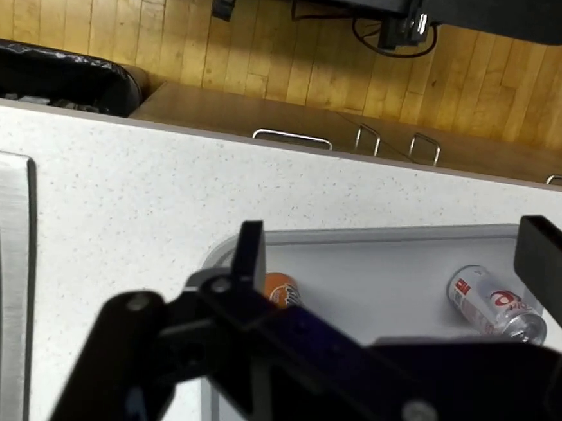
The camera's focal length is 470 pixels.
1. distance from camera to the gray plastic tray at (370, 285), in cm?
About 54.1 centimetres from the camera.
